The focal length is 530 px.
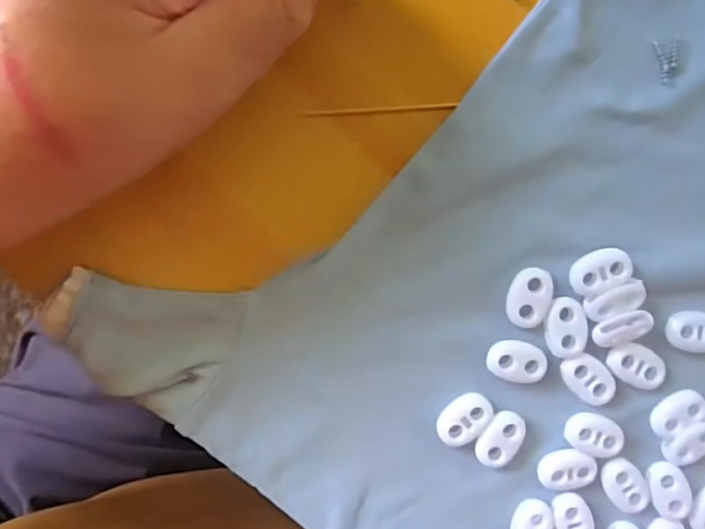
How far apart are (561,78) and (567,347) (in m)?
0.10

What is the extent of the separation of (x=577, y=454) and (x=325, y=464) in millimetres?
94

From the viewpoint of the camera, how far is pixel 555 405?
19.9cm

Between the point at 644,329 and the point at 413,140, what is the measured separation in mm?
108

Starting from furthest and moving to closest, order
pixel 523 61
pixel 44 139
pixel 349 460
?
1. pixel 349 460
2. pixel 523 61
3. pixel 44 139

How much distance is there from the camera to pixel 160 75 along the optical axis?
129 millimetres

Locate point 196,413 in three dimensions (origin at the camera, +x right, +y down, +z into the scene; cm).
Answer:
(-5.6, 5.3, 19.8)

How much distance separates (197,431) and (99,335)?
0.05 m

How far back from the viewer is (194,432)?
200 mm

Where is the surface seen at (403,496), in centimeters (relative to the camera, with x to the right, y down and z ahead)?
(2.0, 8.9, 20.7)

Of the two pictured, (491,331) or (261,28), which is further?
(491,331)

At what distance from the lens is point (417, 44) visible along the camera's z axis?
0.594ft

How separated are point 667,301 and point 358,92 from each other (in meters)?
0.14

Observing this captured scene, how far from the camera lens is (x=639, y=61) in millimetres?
184

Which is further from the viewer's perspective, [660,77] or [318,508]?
[318,508]

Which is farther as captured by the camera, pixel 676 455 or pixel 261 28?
pixel 676 455

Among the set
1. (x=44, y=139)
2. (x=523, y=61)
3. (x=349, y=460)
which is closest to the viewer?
(x=44, y=139)

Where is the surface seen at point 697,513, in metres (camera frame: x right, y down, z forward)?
(0.134, 0.097, 0.204)

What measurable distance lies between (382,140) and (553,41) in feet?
0.23

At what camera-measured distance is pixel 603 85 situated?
0.607 feet

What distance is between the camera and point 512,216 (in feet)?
0.62

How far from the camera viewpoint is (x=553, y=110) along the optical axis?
0.611 feet

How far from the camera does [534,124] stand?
0.610 feet
